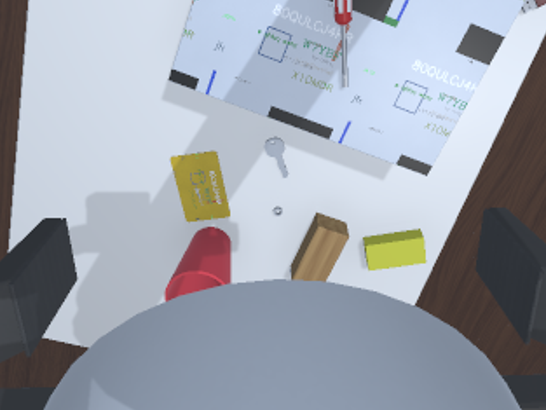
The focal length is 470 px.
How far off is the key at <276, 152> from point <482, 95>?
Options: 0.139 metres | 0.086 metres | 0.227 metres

0.227 metres

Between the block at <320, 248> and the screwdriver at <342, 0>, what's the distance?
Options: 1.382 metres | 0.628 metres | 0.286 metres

0.286 metres

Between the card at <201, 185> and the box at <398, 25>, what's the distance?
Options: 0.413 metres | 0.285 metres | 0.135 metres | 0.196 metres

0.285 metres

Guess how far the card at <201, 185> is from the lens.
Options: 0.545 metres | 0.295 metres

0.545 metres

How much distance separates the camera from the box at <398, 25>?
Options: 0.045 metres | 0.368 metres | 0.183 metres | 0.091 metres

0.368 metres

